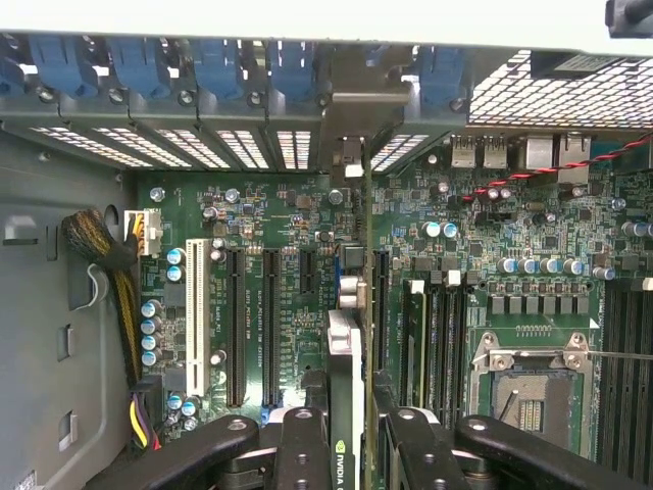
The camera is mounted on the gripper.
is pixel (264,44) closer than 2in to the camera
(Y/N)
N.
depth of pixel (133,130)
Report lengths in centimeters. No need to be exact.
About 13cm.
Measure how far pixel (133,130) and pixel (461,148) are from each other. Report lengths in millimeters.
About 164mm.
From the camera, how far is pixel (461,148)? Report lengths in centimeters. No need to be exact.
About 22cm.
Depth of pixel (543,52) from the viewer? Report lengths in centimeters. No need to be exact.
About 10cm.
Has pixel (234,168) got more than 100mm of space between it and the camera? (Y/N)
Y.
